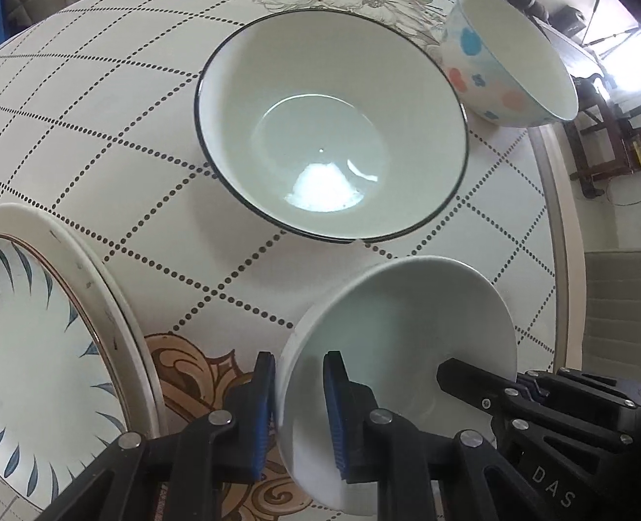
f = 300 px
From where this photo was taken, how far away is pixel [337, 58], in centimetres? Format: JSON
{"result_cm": 14.9}
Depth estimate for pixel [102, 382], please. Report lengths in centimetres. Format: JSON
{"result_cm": 11.9}
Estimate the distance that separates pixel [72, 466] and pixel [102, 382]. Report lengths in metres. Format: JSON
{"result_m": 0.076}
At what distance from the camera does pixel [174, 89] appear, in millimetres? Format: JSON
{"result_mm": 152}
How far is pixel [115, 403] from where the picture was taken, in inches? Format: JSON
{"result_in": 4.7}
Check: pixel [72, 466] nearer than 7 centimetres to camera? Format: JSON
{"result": false}
